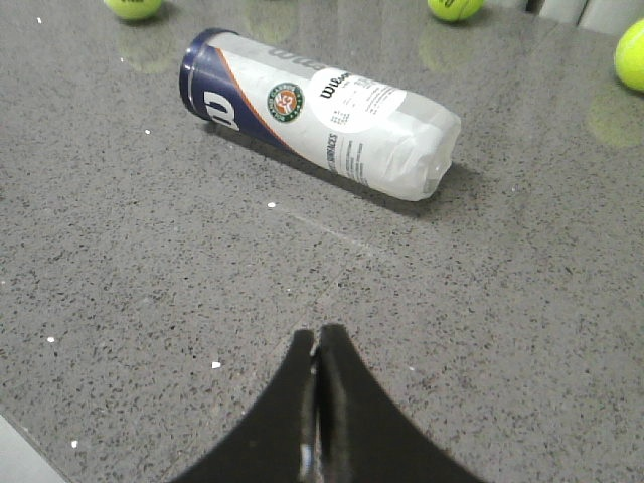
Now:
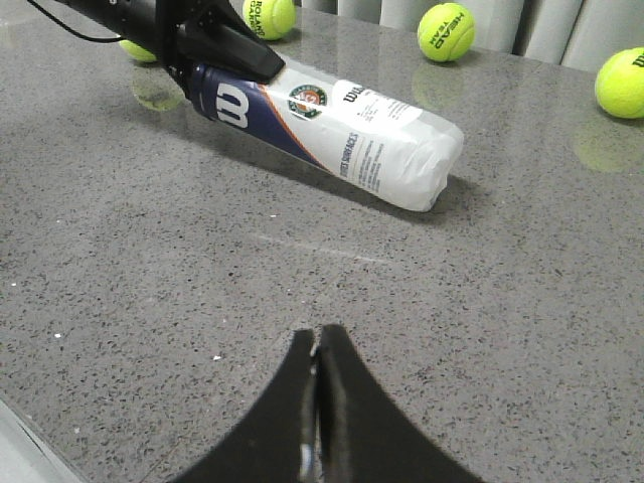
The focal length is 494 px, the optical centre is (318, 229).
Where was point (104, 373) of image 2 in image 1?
[100, 382]
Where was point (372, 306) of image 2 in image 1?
[375, 308]
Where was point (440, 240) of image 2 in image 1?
[446, 234]
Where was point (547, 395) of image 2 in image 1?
[553, 407]
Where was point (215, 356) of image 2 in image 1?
[214, 363]
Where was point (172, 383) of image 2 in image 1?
[170, 393]
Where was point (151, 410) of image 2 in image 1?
[149, 422]
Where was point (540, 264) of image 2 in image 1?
[550, 261]
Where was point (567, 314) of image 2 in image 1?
[575, 317]
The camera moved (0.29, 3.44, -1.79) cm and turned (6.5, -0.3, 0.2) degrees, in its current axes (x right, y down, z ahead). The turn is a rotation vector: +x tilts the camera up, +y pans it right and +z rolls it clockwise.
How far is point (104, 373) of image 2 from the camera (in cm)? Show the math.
Same point in image 1: (100, 382)
Lens distortion: small
Corrected for the turn = (100, 382) rotated by (-6.5, 0.3, -0.2) degrees = (94, 446)
Parallax in y = 446 - 373 = 73 px
Pixels from centre = 446 - 229 = 217 px
Depth = (focal length * move down - pixels from centre * move ahead) / parallax = (494 * 3.44 - 217 * (-1.79)) / 73 = (1699.36 - (-388.43)) / 73 = 2087.79 / 73 = 28.6 cm
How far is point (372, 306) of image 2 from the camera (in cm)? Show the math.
Same point in image 1: (375, 308)
Lens distortion: small
Corrected for the turn = (375, 308) rotated by (-6.5, 0.3, -0.2) degrees = (379, 367)
Parallax in y = 367 - 306 = 61 px
Pixels from centre = 367 - 229 = 138 px
Depth = (focal length * move down - pixels from centre * move ahead) / parallax = (494 * 3.44 - 138 * (-1.79)) / 61 = (1699.36 - (-247.02)) / 61 = 1946.38 / 61 = 31.9 cm
